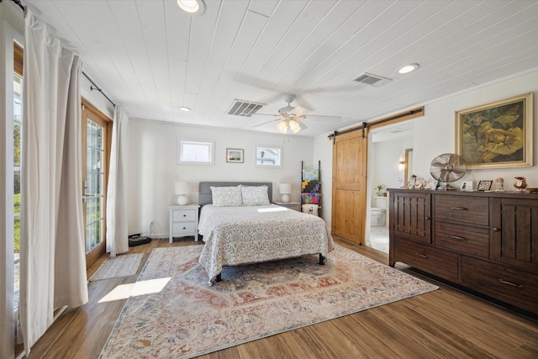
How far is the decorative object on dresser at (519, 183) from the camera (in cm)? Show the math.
Endpoints: (520, 176), (520, 192)
Actual span ≈ 16.1 cm
Apparent span = 192 - 176 = 16 px
Focal length ≈ 220 px
Depth = focal length * actual span / apparent span = 220 * 16.1 / 16 = 221.4 cm
